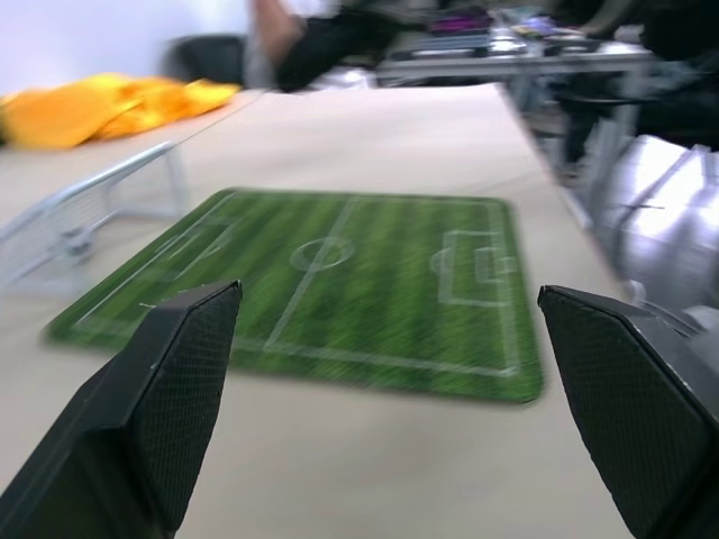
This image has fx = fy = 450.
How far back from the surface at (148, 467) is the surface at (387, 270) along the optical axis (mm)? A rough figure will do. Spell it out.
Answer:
One hundred eighty-eight millimetres.
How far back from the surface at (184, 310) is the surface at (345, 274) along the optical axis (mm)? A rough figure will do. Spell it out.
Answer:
One hundred seventy-one millimetres.
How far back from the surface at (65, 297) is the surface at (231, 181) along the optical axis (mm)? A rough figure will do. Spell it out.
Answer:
One hundred fifty-two millimetres.
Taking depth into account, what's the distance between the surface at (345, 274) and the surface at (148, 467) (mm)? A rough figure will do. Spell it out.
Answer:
One hundred ninety millimetres.
